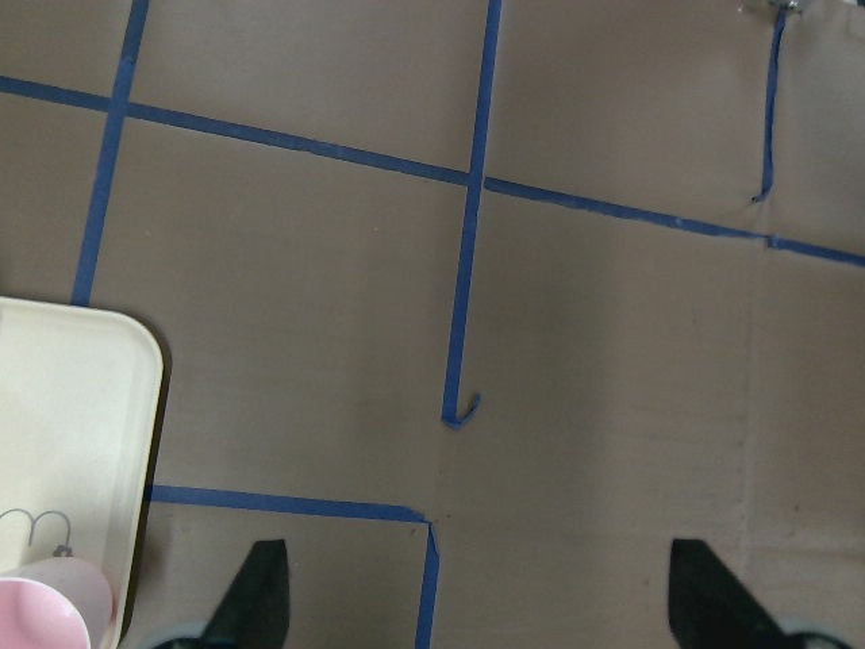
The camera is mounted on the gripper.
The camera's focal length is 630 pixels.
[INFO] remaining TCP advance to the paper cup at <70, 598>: 13.4 cm
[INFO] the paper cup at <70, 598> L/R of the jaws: left
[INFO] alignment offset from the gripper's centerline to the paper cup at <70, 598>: left 19.2 cm; down 9.1 cm
